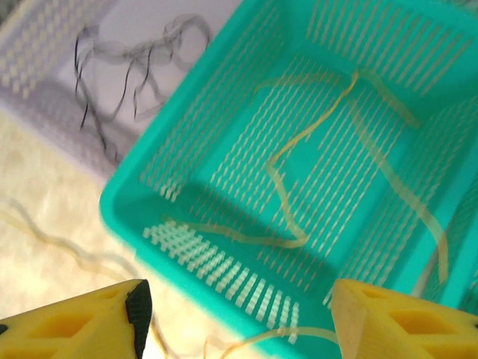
Query: What's the straight-line gap from fingertip to the teal basket at pixel [284, 60]?
Result: Roughly 14 inches
